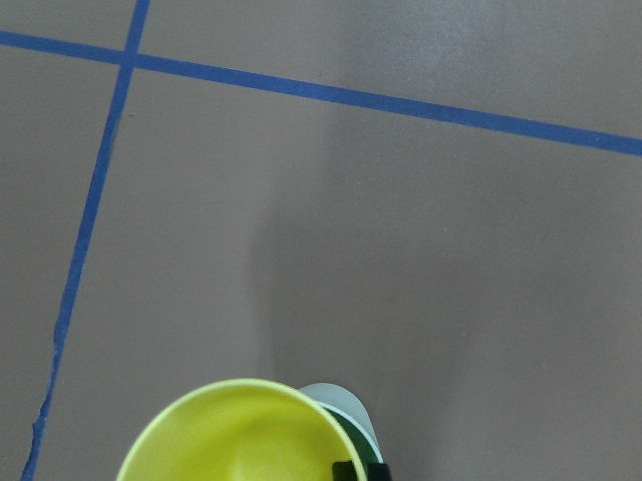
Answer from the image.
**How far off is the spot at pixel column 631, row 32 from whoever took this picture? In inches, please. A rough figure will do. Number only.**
11

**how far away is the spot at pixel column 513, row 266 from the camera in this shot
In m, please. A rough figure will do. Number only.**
0.29

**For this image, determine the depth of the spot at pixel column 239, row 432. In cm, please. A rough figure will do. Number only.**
20

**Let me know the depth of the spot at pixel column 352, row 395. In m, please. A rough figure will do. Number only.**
0.29

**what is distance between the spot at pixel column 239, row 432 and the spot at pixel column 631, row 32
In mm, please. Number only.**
324

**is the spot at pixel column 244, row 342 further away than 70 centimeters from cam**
no

